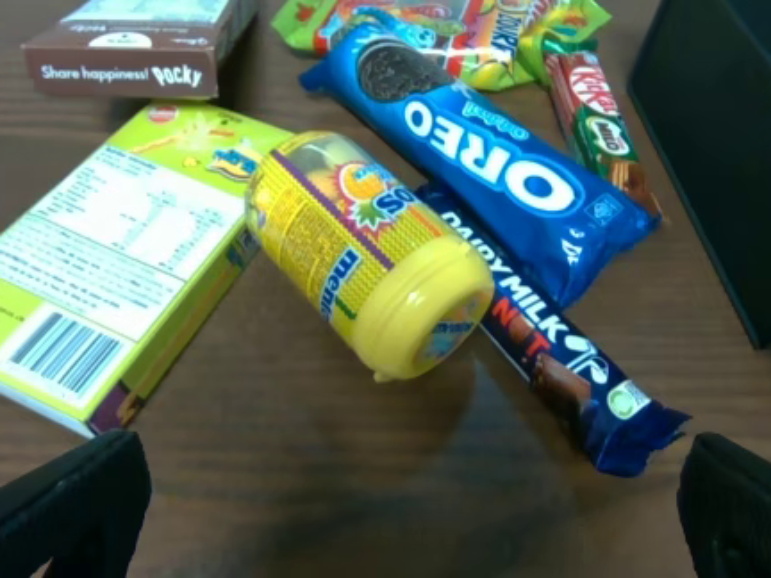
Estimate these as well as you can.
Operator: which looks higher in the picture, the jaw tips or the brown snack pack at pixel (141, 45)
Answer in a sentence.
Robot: The brown snack pack at pixel (141, 45) is higher in the picture.
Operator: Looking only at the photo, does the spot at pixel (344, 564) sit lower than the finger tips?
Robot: Yes.
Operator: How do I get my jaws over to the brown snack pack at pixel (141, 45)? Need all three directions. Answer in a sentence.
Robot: The fingertips need to go 113 mm to the left, 46 mm up and 187 mm forward.
